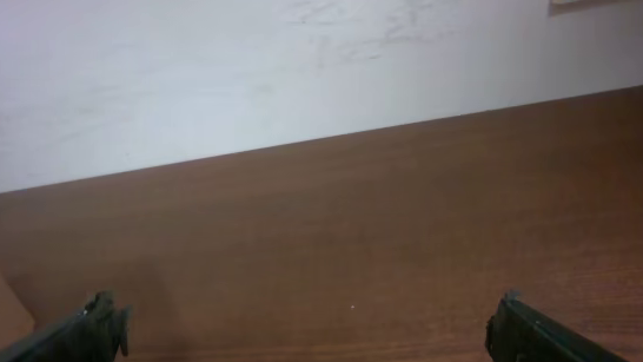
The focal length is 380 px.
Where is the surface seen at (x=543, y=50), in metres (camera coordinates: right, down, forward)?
(0.327, -0.193, 0.571)

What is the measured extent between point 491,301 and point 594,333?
0.065 meters

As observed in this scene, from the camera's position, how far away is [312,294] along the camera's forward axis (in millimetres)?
338

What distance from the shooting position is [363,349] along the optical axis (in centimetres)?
28.3

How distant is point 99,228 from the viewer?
50.2cm

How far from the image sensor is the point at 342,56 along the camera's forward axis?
56.9 cm

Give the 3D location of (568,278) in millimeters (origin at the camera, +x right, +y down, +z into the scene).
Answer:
(194, 77, 307)

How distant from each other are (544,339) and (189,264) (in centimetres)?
37.9

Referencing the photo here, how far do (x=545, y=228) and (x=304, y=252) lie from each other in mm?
229

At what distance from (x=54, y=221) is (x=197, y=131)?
0.810 ft

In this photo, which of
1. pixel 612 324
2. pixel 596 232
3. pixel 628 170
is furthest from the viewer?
pixel 628 170

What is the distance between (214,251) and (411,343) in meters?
0.230

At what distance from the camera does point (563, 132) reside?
51.2cm

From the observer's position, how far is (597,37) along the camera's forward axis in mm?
564

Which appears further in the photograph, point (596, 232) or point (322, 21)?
point (322, 21)

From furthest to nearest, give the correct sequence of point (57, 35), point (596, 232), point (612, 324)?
point (57, 35)
point (596, 232)
point (612, 324)

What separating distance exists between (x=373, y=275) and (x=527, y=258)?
0.428 feet

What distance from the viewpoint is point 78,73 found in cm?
57.1

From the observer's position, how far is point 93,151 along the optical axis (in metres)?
0.639

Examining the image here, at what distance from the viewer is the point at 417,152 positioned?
53.1 centimetres

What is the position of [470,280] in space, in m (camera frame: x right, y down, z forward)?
(0.123, 0.082, 0.323)

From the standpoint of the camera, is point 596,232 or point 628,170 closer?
point 596,232

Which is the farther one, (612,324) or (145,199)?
(145,199)
